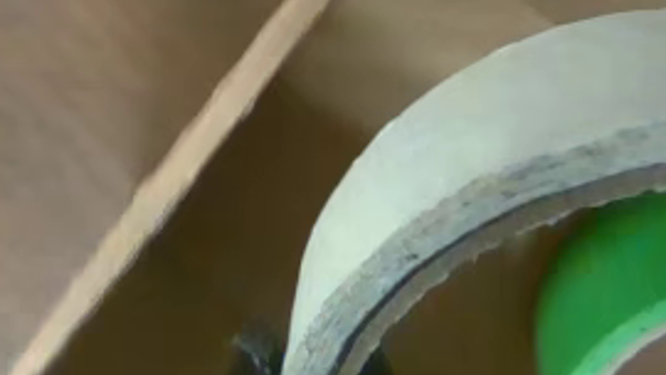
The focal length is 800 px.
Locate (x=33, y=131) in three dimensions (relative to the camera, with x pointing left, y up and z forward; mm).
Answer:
(86, 16, 228)

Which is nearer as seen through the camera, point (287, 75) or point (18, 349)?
point (287, 75)

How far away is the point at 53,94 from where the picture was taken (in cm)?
22.2

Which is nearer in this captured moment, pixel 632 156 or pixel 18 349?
pixel 632 156

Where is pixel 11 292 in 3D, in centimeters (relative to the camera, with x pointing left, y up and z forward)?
(10.1, -3.2, 25.5)

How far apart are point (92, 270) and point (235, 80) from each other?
0.08m

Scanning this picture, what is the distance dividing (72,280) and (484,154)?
198 millimetres

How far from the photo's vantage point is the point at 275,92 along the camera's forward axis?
0.702 ft

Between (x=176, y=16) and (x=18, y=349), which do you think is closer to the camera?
(x=176, y=16)

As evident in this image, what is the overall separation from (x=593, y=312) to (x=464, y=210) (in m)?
0.11

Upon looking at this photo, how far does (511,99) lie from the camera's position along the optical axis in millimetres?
84

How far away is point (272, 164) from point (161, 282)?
0.05 meters

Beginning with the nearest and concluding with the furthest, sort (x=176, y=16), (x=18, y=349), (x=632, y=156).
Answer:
(x=632, y=156)
(x=176, y=16)
(x=18, y=349)

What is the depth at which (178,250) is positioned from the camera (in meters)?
0.24

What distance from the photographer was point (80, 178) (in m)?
0.23

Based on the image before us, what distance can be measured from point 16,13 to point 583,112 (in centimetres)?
18.0

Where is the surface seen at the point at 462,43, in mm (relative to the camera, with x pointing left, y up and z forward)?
(-32, 36, 195)

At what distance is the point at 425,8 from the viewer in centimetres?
19.2

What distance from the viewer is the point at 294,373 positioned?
0.266 feet

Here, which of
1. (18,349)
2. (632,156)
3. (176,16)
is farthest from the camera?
(18,349)

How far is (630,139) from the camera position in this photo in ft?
0.24

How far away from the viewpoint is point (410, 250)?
80 mm
